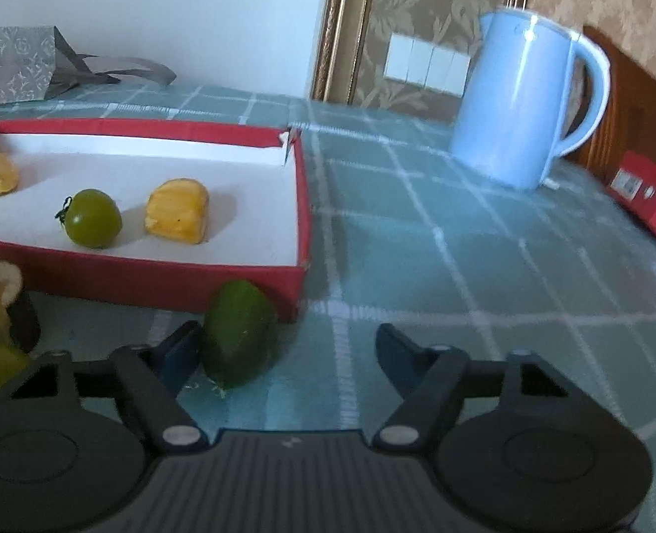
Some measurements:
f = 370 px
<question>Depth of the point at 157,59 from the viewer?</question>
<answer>25.1 in.</answer>
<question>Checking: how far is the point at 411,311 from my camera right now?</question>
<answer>8.4 in.</answer>
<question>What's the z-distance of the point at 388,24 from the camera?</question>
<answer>22.9 in.</answer>
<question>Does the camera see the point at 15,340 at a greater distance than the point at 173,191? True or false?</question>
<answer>False.</answer>
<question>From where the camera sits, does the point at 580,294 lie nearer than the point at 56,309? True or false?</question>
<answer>False.</answer>
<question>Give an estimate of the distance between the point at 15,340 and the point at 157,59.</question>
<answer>29.1 in.</answer>
